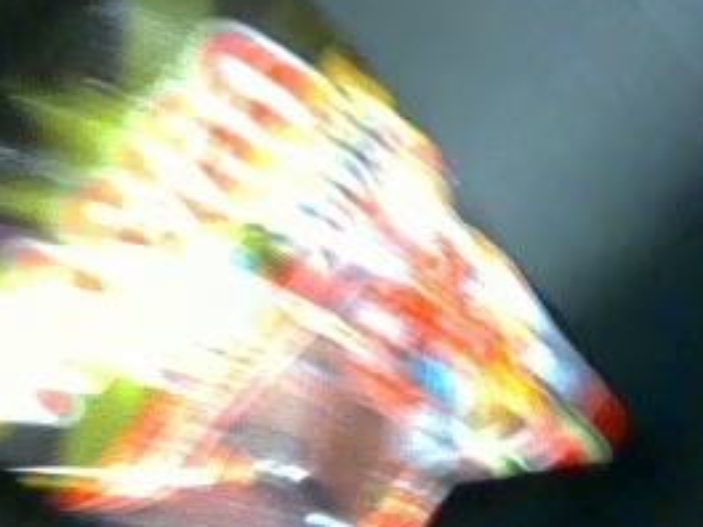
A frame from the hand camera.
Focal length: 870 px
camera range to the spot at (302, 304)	18.0 centimeters.
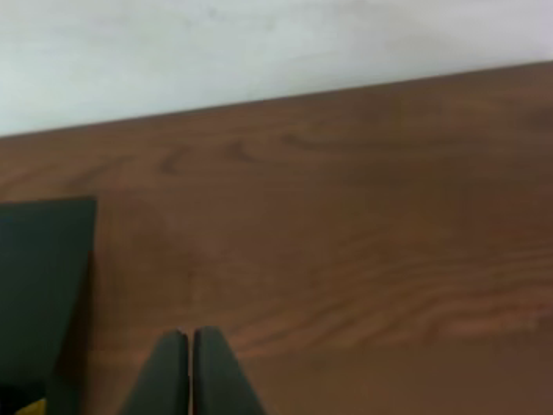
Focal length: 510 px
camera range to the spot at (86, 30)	60.4 centimeters.
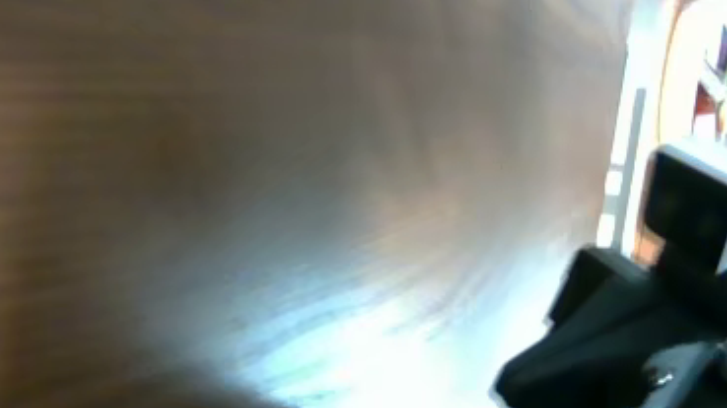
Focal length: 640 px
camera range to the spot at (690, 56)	113.1 centimeters.
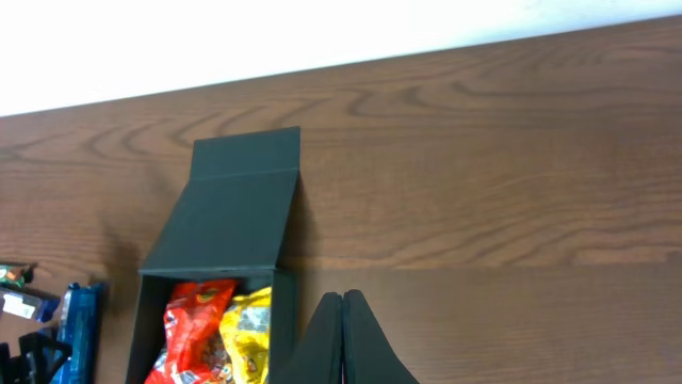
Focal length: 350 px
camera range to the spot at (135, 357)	44.8 centimeters.
